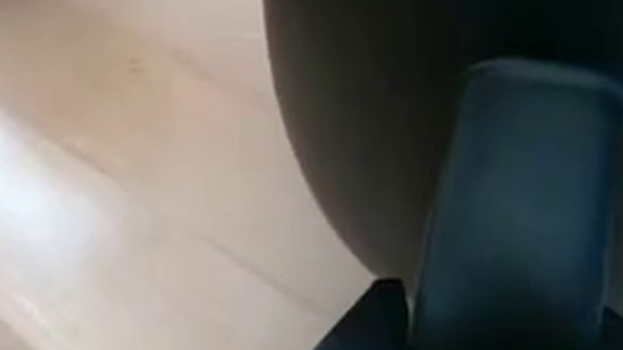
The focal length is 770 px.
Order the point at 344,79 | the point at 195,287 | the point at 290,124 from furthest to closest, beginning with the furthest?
the point at 195,287 > the point at 290,124 > the point at 344,79

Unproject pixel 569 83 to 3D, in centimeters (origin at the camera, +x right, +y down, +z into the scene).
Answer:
(2.8, -1.0, 8.2)

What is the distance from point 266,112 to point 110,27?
0.08m

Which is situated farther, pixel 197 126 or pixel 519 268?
pixel 197 126

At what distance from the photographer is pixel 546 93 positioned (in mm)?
82

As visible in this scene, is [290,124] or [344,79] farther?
[290,124]

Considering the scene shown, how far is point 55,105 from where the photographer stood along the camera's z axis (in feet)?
0.84

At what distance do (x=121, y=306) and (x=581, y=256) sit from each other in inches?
5.82

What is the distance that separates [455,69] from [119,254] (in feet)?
0.47

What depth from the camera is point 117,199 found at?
223 mm

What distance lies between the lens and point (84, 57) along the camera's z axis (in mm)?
268

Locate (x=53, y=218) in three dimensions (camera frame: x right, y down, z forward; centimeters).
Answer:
(-7.2, 1.2, 22.4)

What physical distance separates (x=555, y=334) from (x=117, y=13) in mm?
240

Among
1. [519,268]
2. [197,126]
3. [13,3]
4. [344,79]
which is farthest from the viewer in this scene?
[13,3]

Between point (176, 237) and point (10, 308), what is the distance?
0.149 feet

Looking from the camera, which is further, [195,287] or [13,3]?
[13,3]

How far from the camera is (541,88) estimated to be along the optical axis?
83 millimetres

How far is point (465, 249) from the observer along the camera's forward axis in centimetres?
7.7

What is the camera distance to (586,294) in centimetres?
7.4

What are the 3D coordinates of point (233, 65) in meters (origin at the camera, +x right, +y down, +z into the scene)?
(-0.024, -0.035, 0.251)

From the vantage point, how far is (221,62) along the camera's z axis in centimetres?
25.3

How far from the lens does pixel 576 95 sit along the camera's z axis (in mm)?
82

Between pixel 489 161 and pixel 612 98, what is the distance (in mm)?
16
